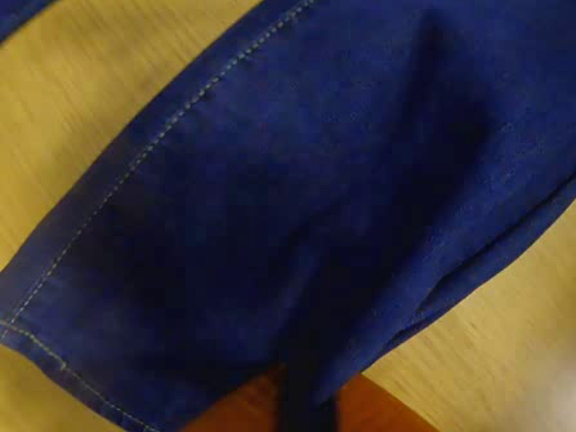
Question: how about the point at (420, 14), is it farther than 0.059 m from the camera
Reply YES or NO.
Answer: YES

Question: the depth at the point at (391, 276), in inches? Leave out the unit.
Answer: 5.5

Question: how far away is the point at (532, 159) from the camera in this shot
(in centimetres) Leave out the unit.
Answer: 13.9

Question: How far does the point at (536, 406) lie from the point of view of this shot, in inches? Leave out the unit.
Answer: 5.8

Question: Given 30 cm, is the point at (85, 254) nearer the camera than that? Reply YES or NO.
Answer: YES

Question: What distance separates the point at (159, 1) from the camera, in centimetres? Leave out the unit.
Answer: 15.5

